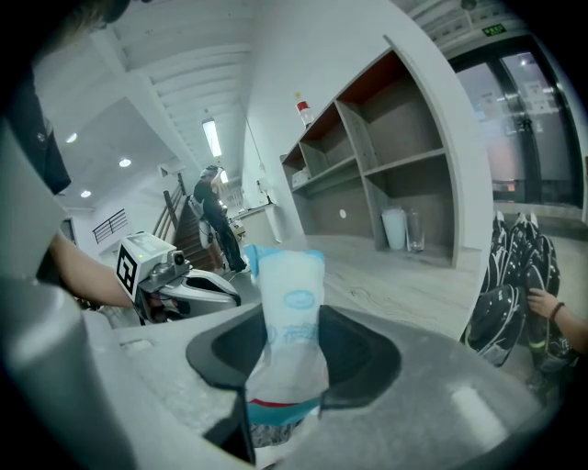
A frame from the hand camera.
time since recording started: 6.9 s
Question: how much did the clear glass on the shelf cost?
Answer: can't tell the price from a photo.

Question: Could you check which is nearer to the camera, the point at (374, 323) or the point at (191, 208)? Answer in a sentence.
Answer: The nearer to the camera, of the point at (374, 323) and the point at (191, 208), is the point at (374, 323).

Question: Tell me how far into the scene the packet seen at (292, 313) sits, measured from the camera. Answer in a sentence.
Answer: Seen from the camera, the packet seen at (292, 313) lies at a depth of 9.9 centimeters.

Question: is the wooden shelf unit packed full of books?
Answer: no, the shelves are mostly empty.

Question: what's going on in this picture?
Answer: a gripper holds a white and blue plastic packet near a countertop with mostly empty shelves, while a person stands in the background and another hand-held gripper device is off to the left.

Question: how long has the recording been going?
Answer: it's been going for 6.9 seconds.

